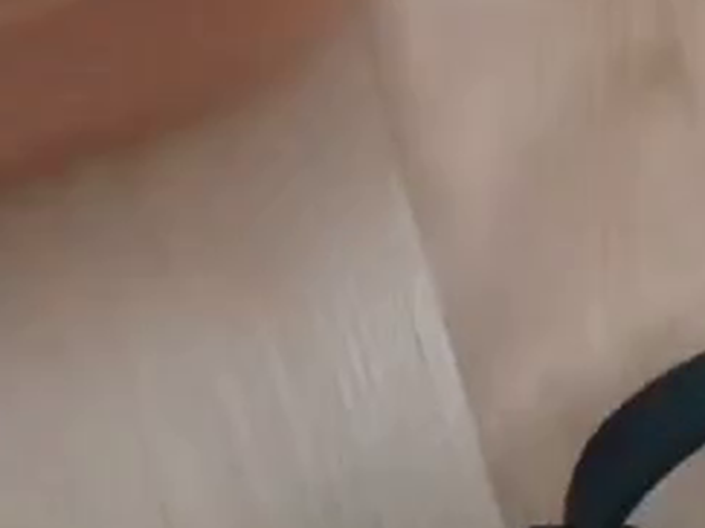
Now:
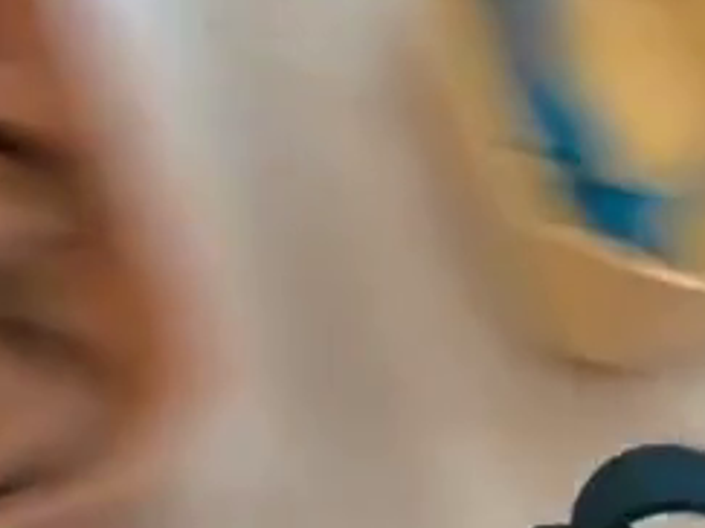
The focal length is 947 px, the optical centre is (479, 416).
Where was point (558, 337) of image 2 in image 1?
out of view
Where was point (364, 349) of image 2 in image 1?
out of view
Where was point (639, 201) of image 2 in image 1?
out of view
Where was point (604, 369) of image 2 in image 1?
out of view
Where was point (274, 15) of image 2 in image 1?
out of view
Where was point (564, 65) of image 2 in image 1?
out of view
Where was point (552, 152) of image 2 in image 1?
out of view
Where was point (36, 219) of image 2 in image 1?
out of view
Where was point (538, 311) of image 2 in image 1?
out of view
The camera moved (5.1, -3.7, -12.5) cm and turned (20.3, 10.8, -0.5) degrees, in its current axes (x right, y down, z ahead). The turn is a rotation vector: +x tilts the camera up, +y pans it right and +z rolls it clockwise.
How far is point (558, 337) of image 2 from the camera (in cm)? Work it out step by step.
Same point in image 1: out of view, so can't triangulate
Depth by eye ≈ 32.6 cm
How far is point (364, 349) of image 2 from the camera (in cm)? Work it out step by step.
Same point in image 1: out of view, so can't triangulate
Depth by eye ≈ 31.7 cm
